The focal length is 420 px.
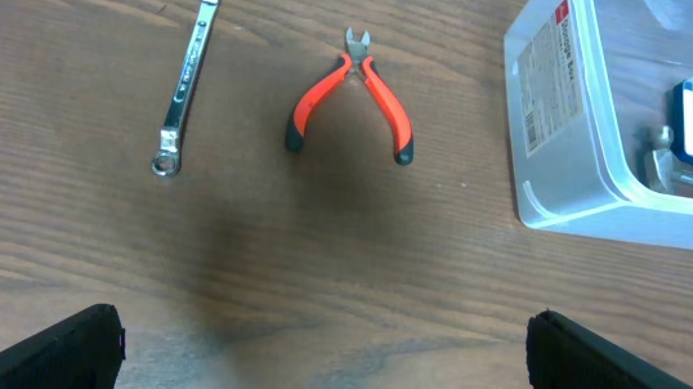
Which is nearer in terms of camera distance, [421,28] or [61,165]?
[61,165]

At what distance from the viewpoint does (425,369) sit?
0.245 metres

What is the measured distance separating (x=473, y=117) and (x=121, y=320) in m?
0.262

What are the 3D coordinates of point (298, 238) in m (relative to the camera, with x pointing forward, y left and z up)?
(0.254, 0.029, -0.027)

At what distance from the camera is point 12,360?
6.5 centimetres

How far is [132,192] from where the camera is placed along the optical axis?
242 millimetres

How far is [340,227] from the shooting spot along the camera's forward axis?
0.261 m

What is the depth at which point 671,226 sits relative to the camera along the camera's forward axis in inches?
9.05

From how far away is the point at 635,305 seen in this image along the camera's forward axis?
286mm

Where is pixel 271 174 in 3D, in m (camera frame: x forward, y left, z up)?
(0.263, 0.048, 0.013)

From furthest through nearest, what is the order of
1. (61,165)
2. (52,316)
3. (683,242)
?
(683,242) > (61,165) > (52,316)

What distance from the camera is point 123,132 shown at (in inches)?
9.93

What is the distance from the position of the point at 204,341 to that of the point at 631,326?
0.268 meters

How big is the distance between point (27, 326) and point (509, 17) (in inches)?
15.59

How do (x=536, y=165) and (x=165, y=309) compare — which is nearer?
(x=165, y=309)

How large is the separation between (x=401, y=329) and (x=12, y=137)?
259 millimetres

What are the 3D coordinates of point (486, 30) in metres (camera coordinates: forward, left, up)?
(0.339, -0.113, 0.133)

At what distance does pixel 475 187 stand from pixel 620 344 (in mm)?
133

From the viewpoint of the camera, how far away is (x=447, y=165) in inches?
11.45

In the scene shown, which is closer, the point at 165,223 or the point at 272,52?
the point at 165,223

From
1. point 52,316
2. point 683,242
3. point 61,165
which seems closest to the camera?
point 52,316

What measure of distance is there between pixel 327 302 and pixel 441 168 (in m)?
0.119

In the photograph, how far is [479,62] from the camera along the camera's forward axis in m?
0.326
